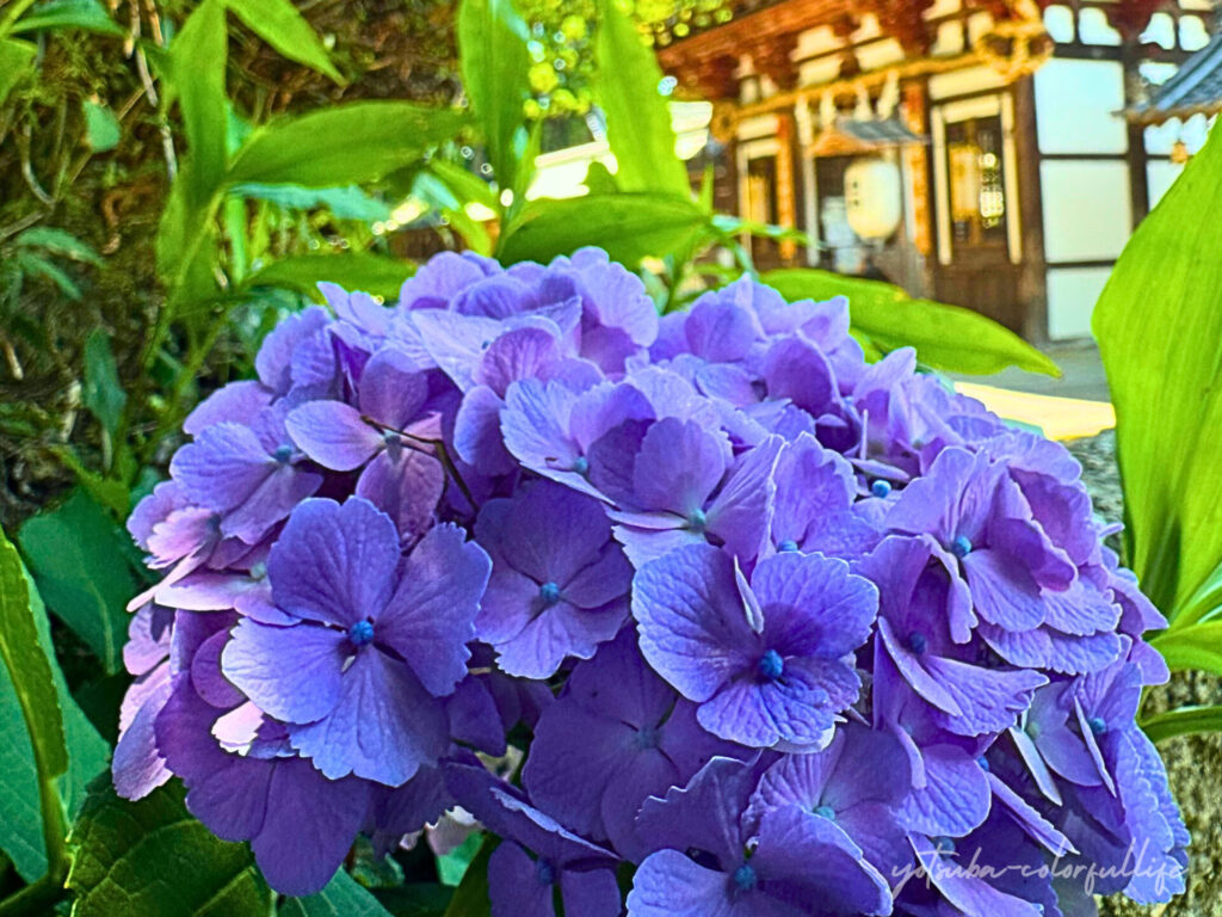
**Question:** the depth at the green leaf at x=917, y=324? Answer in inches. Tell me briefly.
**Answer:** Around 27.0 inches.

**Question:** Need the closer of the spot at pixel x=1162, y=359 and the spot at pixel x=548, y=577 to the camera. Tell me briefly.
**Answer:** It's the spot at pixel x=548, y=577.

**Question:** Tell me the distance from the viewpoint to the spot at pixel x=415, y=6. Answer in inches. Tell me briefly.
**Answer:** Estimated at 35.6 inches.

**Question:** Distance, the spot at pixel x=548, y=577 to the green leaf at x=917, y=324? Answer in inches. Tell me briefly.
**Answer:** 9.8 inches or so.

**Question:** How far is the spot at pixel x=415, y=6 away from the spot at pixel x=1162, y=359? Answer in inches. Tell me briefly.
**Answer:** About 18.7 inches.

**Question:** How far off is the spot at pixel x=300, y=472 from whoever took this picture? Answer in inches. Tell me briefly.
**Answer:** It's about 21.2 inches away.

